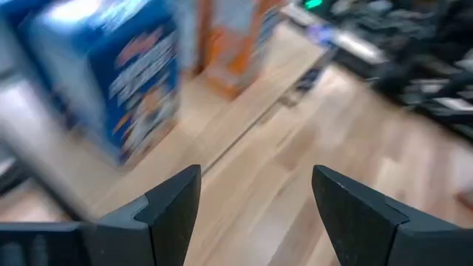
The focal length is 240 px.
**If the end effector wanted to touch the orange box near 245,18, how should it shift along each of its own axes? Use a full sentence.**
Reaching the orange box near 245,18 means the fingers travel 0.004 meters to the left, 0.079 meters up and 0.127 meters forward.

